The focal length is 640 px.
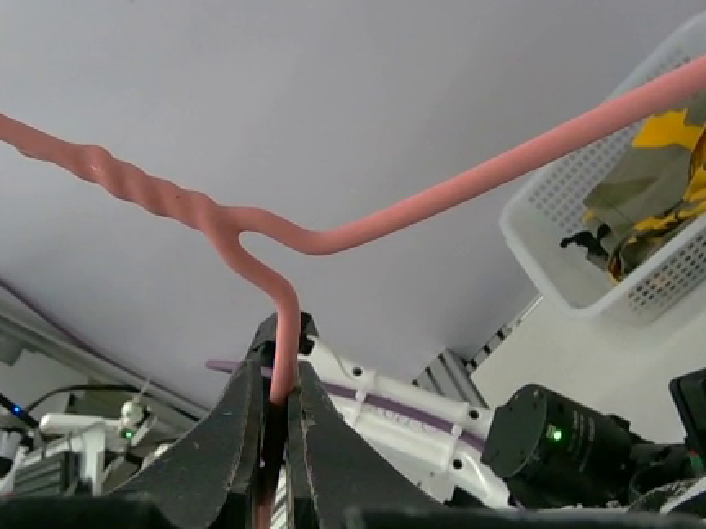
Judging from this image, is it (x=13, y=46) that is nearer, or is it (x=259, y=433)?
(x=259, y=433)

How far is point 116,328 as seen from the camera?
0.88 metres

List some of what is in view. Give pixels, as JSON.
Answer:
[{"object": "hanger", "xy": [131, 182]}]

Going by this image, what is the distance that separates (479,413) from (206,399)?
613 mm

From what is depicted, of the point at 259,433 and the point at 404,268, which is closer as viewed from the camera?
the point at 259,433

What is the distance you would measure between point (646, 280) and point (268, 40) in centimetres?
49.0

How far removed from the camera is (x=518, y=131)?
34.53 inches

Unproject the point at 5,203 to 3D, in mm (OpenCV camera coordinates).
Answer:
(-436, -77, 766)

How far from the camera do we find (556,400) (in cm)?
35.2

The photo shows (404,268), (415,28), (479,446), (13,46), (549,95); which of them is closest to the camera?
(479,446)

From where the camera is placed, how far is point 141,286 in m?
0.86

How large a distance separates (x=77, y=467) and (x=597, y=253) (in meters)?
0.74

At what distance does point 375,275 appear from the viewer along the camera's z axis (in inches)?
36.59

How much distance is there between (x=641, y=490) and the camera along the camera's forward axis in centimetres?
34.0

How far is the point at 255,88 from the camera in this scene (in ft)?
2.54

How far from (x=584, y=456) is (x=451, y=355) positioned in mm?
660

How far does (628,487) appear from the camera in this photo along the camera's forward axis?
0.34m

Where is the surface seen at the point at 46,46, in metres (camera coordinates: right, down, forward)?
(-0.348, -0.248, 0.701)
